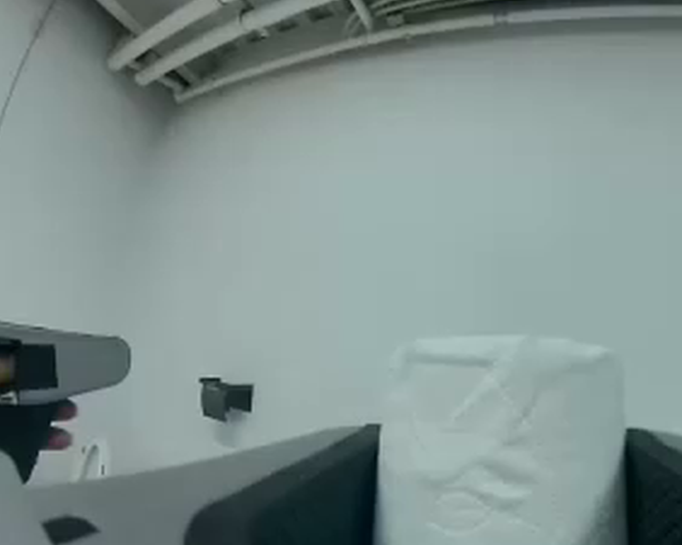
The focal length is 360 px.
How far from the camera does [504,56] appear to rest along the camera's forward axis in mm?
1160

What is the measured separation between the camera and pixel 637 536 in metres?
0.056

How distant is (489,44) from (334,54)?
2.498ft

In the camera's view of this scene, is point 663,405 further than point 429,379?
Yes

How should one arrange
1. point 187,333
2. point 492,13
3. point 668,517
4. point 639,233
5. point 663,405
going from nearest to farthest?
point 668,517, point 663,405, point 639,233, point 492,13, point 187,333

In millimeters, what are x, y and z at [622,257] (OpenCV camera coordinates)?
(740, -32, 774)

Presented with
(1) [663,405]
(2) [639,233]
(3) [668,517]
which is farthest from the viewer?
(2) [639,233]

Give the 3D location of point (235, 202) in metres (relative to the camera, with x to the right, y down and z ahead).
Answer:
(-0.466, -0.297, 1.679)

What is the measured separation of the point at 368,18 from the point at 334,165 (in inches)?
26.05

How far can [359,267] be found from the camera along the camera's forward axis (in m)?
1.233

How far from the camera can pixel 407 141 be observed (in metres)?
1.275

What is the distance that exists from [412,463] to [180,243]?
192.0 cm

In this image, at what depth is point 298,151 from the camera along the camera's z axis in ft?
5.124

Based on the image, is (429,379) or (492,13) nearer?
(429,379)

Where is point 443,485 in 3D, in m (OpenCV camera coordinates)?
(0.019, 0.047, 0.072)

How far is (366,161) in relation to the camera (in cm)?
134.8

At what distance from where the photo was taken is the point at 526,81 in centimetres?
108.2

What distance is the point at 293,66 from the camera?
1786 mm

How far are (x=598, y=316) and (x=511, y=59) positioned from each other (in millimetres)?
1014

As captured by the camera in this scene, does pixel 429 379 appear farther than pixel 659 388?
No

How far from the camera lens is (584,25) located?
3.306ft

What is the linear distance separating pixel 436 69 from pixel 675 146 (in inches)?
37.70

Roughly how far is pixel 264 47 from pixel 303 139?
90.5 centimetres
